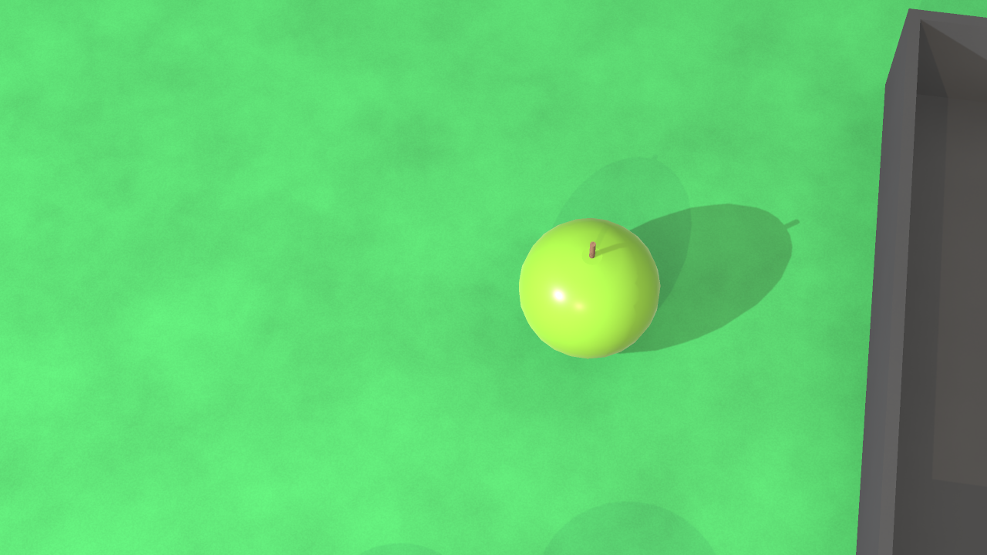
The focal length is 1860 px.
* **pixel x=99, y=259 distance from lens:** 34.1 inches
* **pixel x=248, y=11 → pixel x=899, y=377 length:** 14.9 inches
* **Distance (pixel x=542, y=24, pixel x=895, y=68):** 6.9 inches
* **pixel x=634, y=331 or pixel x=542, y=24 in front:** pixel x=634, y=331
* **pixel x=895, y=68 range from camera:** 34.6 inches
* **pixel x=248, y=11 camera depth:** 36.8 inches
